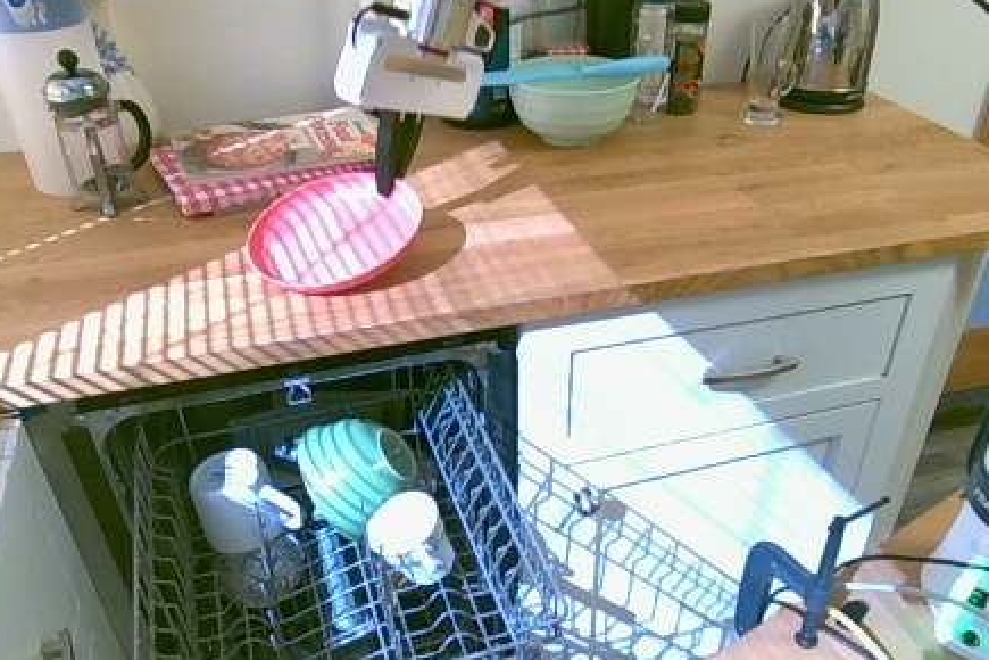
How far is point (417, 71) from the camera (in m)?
0.948
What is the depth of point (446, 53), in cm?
94.8
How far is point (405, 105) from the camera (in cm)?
95.7
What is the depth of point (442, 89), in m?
0.989
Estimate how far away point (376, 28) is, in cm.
88.0
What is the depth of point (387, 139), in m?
0.986
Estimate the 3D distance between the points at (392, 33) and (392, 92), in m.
0.058
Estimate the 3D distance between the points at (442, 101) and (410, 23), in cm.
10.3
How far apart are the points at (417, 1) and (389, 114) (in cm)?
11.8
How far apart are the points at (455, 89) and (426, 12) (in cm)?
11.3
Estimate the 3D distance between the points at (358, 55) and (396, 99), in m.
0.068
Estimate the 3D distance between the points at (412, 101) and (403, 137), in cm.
4.2
